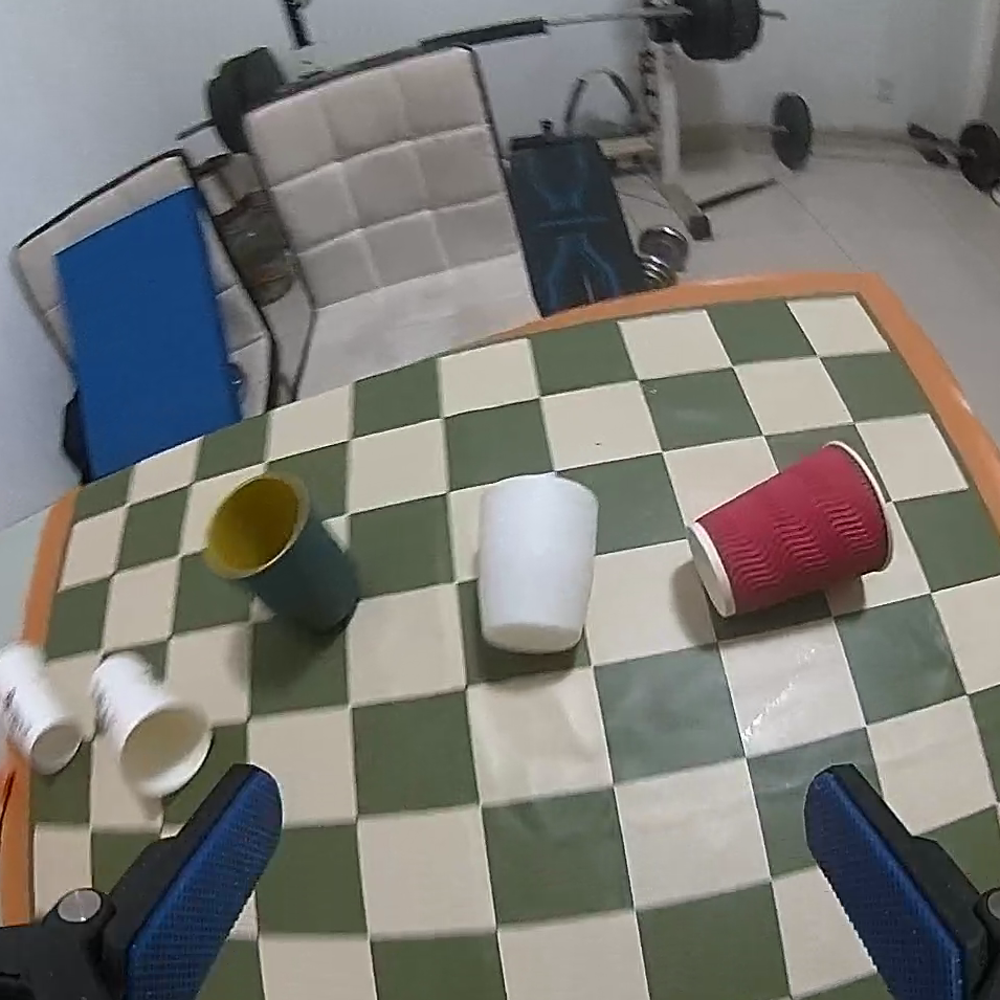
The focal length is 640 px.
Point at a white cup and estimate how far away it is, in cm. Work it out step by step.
Position in the image: (536, 568)
Edge pixels: (533, 655), (540, 475)
Span in pixels = √((540 - 533)² + (655 - 475)²) = 180 px
Physical span ≈ 10.7 cm
Depth = focal length × physical span / span in pixels = 640 × 10.7 / 180 = 38.0 cm
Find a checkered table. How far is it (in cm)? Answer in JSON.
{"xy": [641, 866], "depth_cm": 34.2}
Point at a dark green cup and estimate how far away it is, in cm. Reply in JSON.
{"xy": [290, 557], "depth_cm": 35.1}
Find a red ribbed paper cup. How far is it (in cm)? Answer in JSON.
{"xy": [793, 531], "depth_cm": 34.5}
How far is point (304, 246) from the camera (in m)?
0.98
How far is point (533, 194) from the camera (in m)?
1.58
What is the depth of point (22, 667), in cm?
39.6
